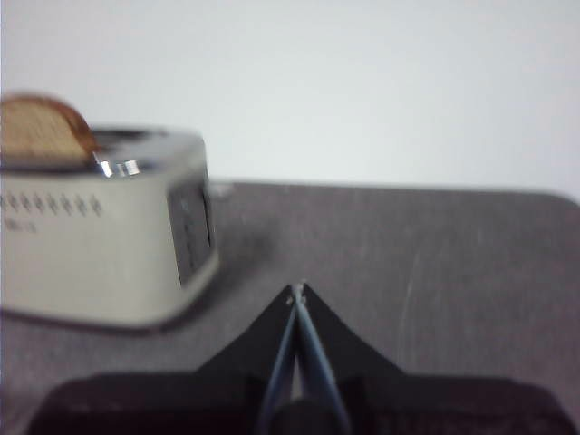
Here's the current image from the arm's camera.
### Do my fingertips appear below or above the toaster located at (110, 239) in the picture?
Below.

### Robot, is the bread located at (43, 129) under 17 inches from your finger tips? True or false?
True.

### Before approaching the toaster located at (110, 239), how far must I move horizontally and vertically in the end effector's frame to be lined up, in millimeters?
161 millimeters left and 74 millimeters down.

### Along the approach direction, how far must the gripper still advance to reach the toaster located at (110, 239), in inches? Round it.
9 inches.

